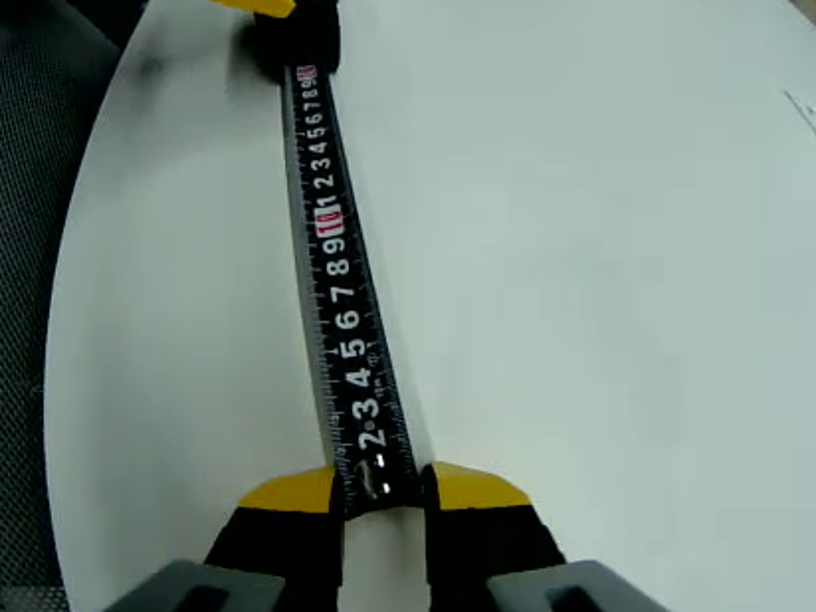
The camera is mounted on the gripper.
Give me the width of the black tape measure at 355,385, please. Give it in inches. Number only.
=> 1
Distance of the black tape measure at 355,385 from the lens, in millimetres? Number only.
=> 127
